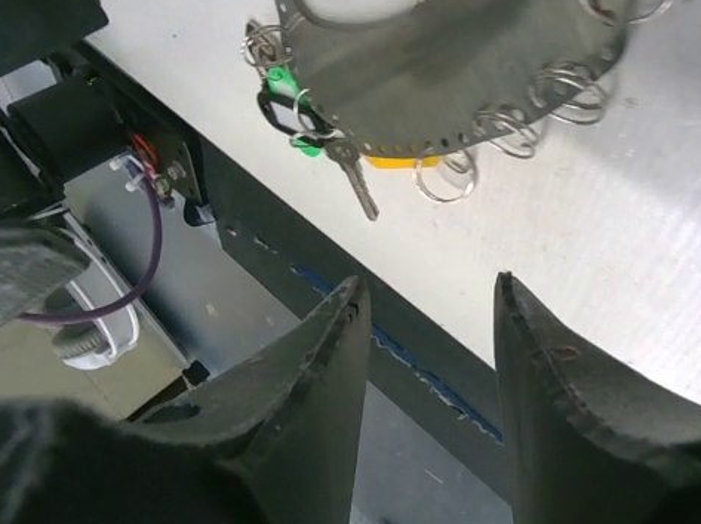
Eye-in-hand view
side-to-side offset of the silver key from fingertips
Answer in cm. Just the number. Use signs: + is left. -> +4.2
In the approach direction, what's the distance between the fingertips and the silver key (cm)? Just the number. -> 12.4
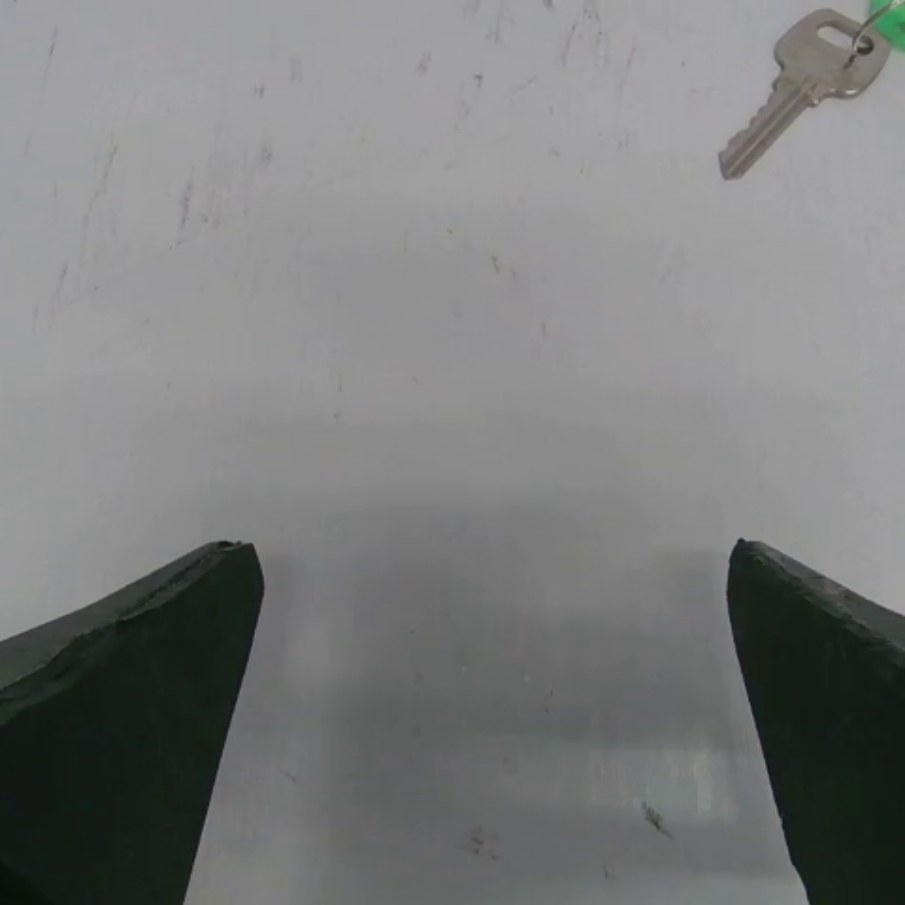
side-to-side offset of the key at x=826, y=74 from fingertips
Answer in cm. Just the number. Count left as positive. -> -8.3
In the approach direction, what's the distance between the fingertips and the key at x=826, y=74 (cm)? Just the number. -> 12.3
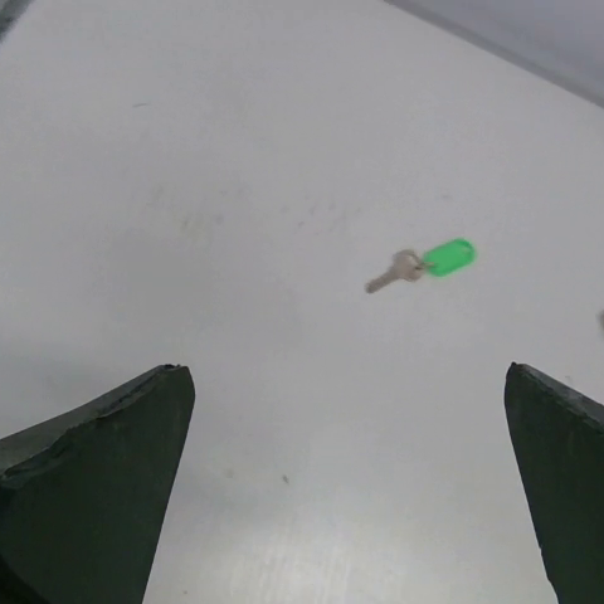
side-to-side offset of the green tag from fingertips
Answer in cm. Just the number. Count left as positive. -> -7.3
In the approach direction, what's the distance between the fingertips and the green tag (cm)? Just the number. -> 22.0
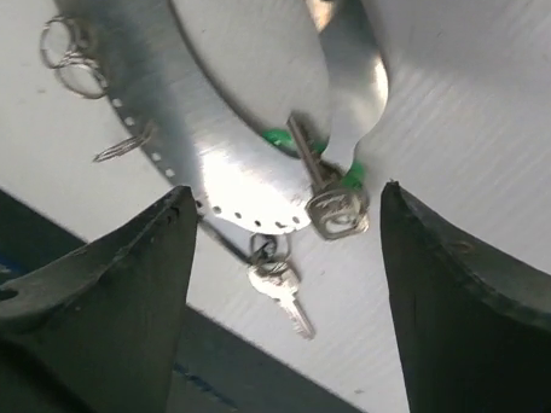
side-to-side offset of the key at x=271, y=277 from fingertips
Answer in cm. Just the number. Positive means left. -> +0.9
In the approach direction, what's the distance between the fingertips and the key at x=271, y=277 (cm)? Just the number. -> 2.6
